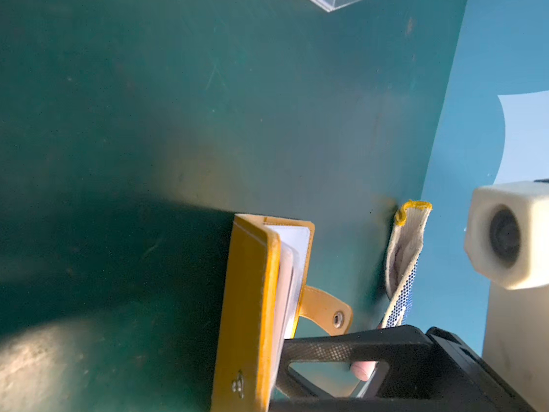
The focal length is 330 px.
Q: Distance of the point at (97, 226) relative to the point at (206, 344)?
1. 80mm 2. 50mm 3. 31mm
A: 1
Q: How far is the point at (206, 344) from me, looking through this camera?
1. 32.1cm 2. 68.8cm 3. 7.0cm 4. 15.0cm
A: 4
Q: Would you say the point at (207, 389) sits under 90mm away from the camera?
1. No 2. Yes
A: 1
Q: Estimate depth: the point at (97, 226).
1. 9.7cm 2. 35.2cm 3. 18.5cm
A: 1
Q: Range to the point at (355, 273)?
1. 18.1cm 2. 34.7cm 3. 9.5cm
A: 2
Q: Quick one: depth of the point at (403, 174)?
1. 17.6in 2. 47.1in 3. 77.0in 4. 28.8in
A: 1
